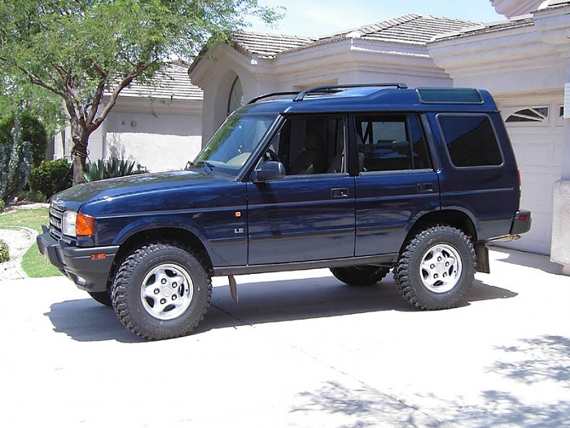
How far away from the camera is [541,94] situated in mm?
11102

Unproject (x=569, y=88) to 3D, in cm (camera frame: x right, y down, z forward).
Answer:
(357, -157, 930)

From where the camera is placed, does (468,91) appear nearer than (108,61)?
Yes

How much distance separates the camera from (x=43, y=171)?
22.3m

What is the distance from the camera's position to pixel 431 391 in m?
5.42

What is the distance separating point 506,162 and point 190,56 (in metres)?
10.5

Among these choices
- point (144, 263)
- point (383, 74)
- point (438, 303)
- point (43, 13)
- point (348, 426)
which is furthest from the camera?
point (43, 13)

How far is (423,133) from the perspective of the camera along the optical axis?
305 inches

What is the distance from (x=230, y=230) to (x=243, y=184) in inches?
17.6

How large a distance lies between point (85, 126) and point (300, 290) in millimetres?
10907

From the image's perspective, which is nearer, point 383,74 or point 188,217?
point 188,217

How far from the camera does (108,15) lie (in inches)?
595

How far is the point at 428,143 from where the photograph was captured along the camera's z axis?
25.4ft

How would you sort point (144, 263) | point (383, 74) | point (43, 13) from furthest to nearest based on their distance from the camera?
1. point (43, 13)
2. point (383, 74)
3. point (144, 263)

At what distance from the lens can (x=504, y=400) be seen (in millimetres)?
5242

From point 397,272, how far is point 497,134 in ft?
6.22

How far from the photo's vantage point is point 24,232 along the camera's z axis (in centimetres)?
1394

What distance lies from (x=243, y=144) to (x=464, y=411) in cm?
352

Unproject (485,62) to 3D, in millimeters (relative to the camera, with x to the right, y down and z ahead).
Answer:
(3067, -2314, 11312)

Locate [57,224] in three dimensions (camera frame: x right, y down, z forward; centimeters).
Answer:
(-218, 10, 708)

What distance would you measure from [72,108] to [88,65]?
2105 mm

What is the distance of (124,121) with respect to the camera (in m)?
23.3

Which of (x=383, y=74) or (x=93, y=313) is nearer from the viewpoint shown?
(x=93, y=313)
